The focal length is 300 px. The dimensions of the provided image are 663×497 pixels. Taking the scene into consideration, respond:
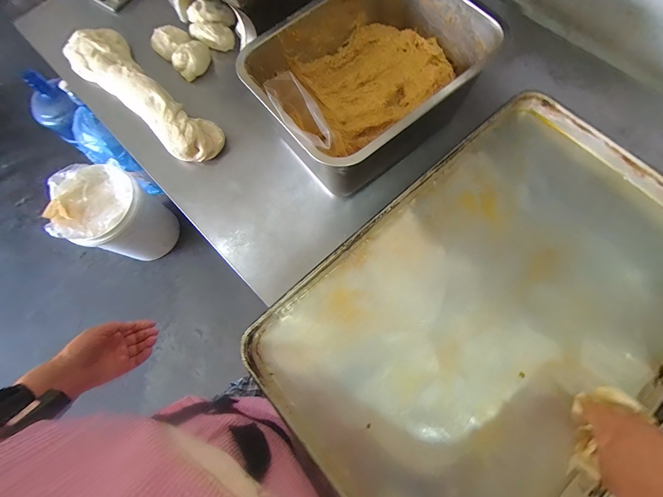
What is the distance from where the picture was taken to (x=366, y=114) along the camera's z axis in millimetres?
518

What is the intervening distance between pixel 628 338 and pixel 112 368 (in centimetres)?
72.1

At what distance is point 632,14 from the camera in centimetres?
53.5

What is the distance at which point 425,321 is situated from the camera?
0.415 m

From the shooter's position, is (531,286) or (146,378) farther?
(146,378)

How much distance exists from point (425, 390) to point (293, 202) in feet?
1.184

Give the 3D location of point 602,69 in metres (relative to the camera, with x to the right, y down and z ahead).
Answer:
(0.526, -0.348, 0.582)

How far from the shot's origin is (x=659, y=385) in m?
0.368

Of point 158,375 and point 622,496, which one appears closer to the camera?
point 622,496

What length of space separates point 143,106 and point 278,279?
17.12 inches

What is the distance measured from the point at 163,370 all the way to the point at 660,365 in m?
1.396

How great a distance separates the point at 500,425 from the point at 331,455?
8.39 inches

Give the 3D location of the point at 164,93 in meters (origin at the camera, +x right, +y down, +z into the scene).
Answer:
(-0.314, -0.292, 0.564)

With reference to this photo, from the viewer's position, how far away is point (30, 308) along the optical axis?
150.5 cm

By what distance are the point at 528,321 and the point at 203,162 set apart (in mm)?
596

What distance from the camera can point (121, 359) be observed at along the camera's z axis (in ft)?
1.523

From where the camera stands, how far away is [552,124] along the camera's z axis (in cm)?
47.5

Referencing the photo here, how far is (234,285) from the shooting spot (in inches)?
51.46

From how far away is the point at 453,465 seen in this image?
1.193ft

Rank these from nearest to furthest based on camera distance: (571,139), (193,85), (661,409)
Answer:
(661,409) → (571,139) → (193,85)

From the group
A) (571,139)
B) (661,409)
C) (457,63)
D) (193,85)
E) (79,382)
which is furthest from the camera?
(193,85)

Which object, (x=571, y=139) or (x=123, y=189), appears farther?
(x=123, y=189)

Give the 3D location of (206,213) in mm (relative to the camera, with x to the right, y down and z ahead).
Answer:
(-237, -67, 569)
